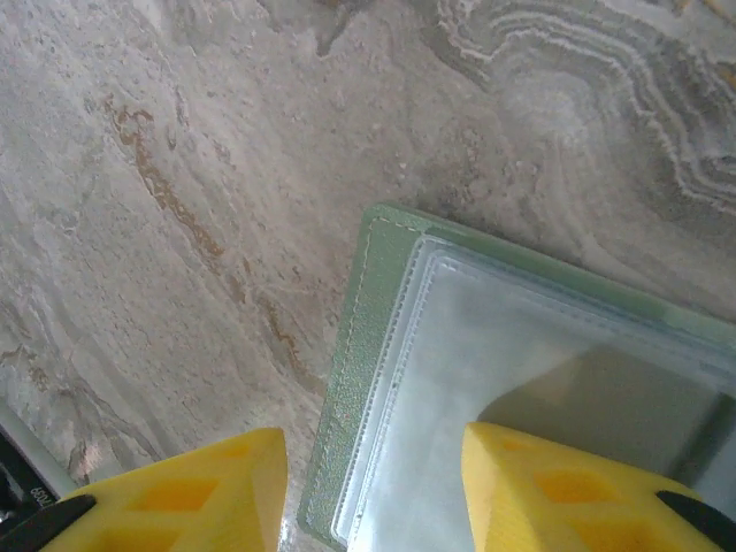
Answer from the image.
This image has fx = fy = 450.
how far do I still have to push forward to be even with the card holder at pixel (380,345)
2 centimetres

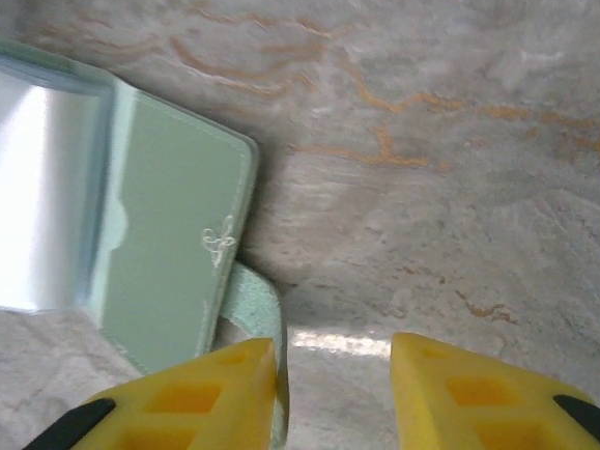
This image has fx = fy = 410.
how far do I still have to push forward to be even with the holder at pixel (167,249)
5 centimetres

